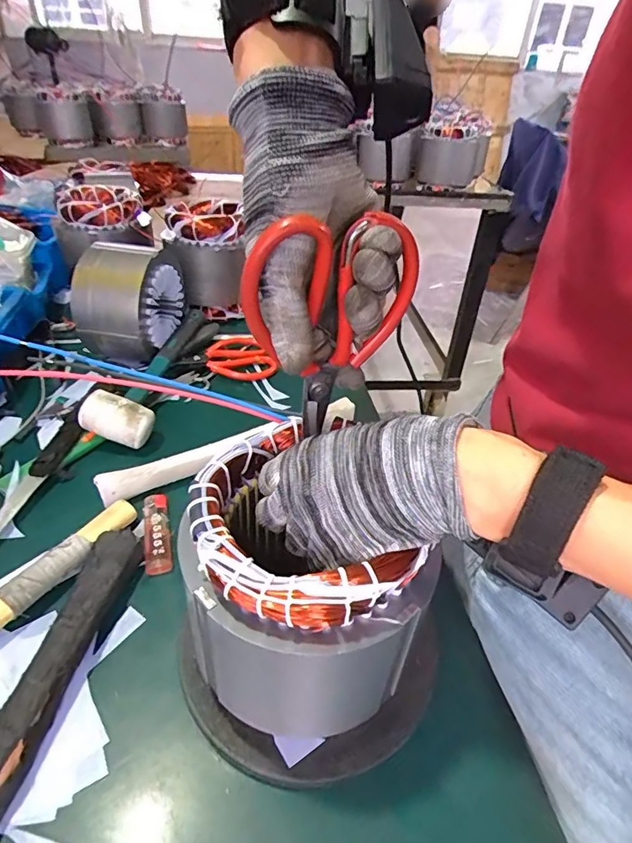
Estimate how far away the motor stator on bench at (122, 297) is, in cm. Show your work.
Edges: (128, 244), (128, 366)
True size ≈ 17.1 cm
Apparent size = 366 - 244 = 122 px
Focal length ≈ 490 px
Depth = focal length · true size / apparent size = 490 · 17.1 / 122 = 68.7 cm
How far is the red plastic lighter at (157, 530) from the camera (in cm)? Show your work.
Edges: (154, 494), (159, 575)
True size ≈ 7.7 cm
Apparent size = √((159 - 154)² + (575 - 494)²) = 81 px
Depth = focal length · true size / apparent size = 490 · 7.7 / 81 = 46.6 cm
